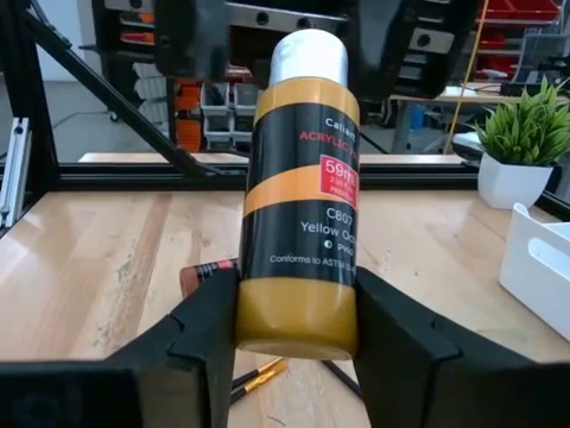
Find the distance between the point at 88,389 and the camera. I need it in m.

0.033m.

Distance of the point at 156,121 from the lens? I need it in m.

2.455m.

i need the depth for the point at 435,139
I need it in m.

3.650m.

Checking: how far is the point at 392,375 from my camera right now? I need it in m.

0.076m.

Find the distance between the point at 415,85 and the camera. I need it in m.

0.216m.

